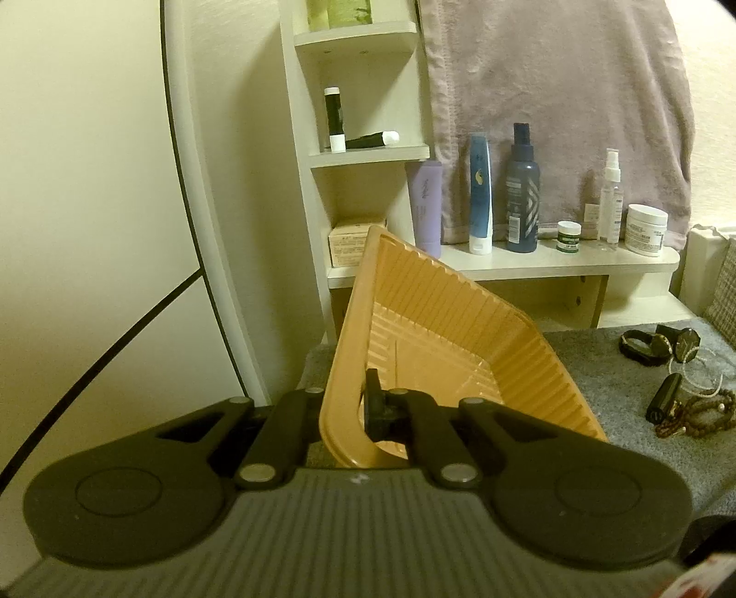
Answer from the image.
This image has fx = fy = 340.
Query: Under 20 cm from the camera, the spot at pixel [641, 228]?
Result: No
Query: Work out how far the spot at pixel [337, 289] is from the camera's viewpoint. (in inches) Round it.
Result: Roughly 15 in
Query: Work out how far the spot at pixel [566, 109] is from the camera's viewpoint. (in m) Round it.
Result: Roughly 0.32 m
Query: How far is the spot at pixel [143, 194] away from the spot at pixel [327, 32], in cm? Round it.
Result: Roughly 26 cm
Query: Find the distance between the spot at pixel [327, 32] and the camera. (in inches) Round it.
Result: Roughly 10 in
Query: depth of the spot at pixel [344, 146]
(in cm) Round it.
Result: Roughly 34 cm
